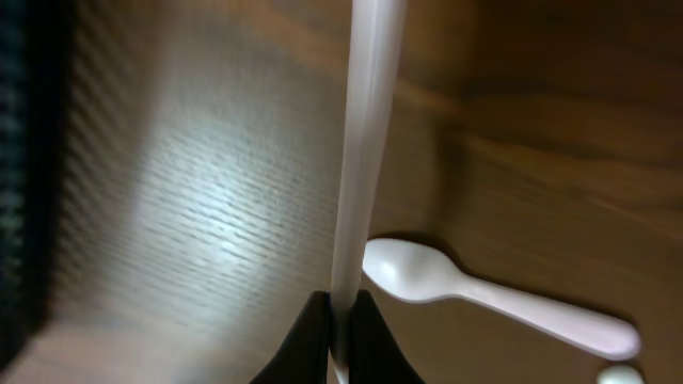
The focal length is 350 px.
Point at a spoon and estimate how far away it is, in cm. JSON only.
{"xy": [407, 267], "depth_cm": 17.8}
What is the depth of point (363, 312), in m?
0.08
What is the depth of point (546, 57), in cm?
14.3
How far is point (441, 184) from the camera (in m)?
0.17
